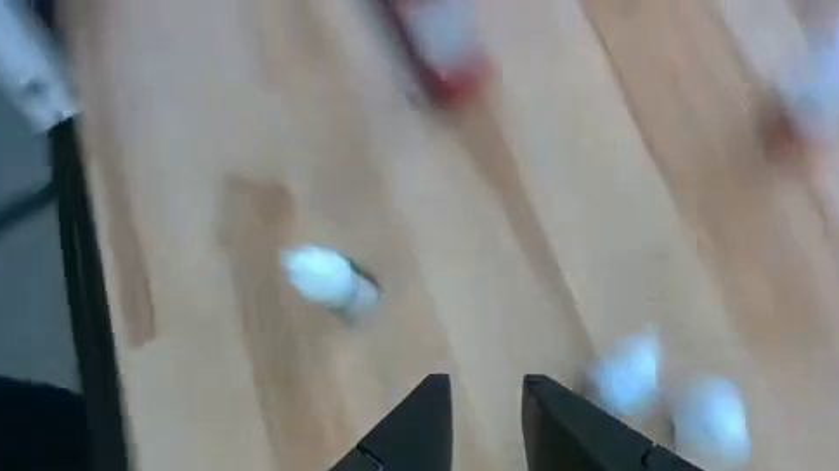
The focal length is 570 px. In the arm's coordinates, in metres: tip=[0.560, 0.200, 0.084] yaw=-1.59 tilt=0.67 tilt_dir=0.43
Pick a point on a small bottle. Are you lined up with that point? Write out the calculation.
Small bottle: pixel (326, 276)
Where the gripper would land, going straight down: (559, 423)
Offset right in the picture ≈ -0.068 m
Offset up in the picture ≈ 0.047 m
Picture right, in the arm's axes = (cos(yaw), sin(yaw)) = (cos(-1.59), sin(-1.59)) = (-0.019, -1.000)
Picture up, in the arm's axes = (-sin(yaw), cos(yaw)) = (1.000, -0.019)
Move = offset right × picture right + offset up × picture up = -0.068 × (-0.019, -1.000) + 0.047 × (1.000, -0.019) = (0.048, 0.067) m
Target = tip + move = (0.560, 0.200) + (0.048, 0.067) = (0.608, 0.267) m
Length of the move = √(0.048² + 0.067²) = 0.082 m
Lined up (within 0.02 m)? 0.082 ≥ 0.02, so no
